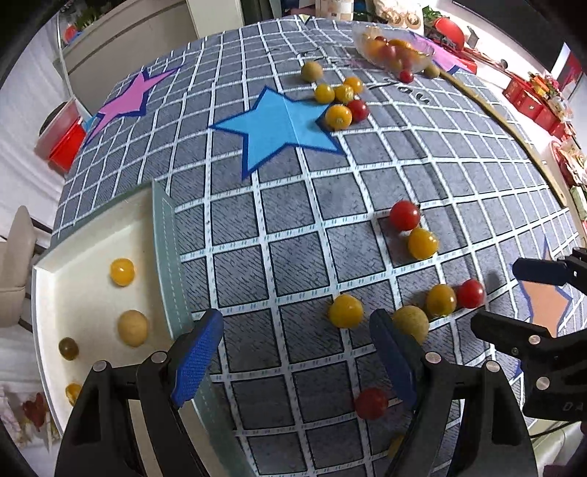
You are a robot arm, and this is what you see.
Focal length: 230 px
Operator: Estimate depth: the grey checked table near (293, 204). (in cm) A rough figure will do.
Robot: 16 cm
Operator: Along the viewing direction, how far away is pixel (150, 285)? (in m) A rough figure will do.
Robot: 0.14 m
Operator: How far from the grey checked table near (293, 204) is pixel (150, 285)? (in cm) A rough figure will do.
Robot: 12 cm
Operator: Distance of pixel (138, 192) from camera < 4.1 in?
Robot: nope
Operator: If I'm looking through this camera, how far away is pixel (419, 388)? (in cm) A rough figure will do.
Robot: 6 cm
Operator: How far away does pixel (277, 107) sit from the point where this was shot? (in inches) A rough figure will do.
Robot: 8 in
